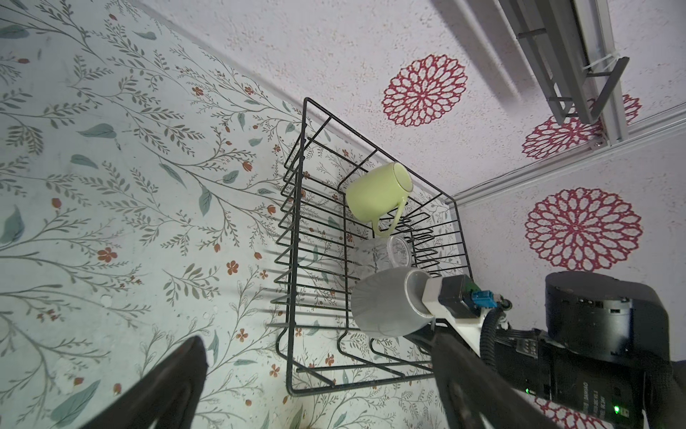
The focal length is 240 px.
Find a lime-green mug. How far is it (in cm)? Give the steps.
Pixel: (377, 192)
Edge pixels: (359, 220), (408, 171)
Span in the image = √((408 - 359)² + (220 - 171)²) = 69 px
Actual span ≈ 11.7 cm
Distance = focal length · actual span / span in the image = 240 · 11.7 / 69 = 40.7 cm
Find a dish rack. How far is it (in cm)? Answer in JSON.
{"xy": [325, 163], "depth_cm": 48.1}
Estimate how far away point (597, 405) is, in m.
0.199
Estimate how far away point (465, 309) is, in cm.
22.5
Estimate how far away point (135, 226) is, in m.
0.262
